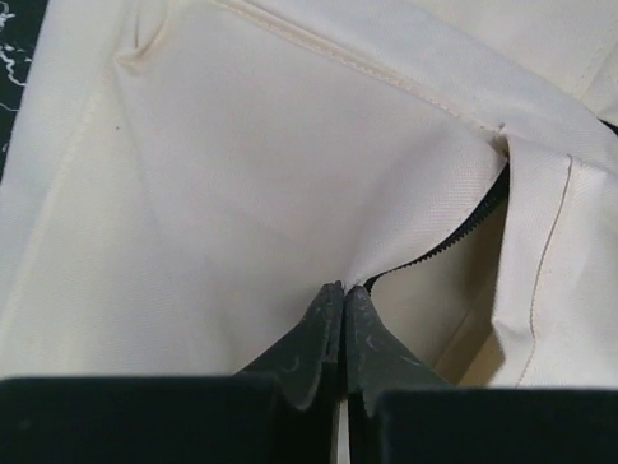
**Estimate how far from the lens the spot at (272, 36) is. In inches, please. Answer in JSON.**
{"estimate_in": 8.0}

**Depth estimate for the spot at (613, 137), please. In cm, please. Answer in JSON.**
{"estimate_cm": 18.8}

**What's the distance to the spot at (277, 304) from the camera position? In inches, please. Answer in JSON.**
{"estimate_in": 8.3}

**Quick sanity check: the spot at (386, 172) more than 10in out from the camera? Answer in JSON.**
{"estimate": false}

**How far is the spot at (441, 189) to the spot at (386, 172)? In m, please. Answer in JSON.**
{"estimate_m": 0.033}

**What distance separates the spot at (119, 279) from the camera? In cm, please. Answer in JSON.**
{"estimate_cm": 22.6}

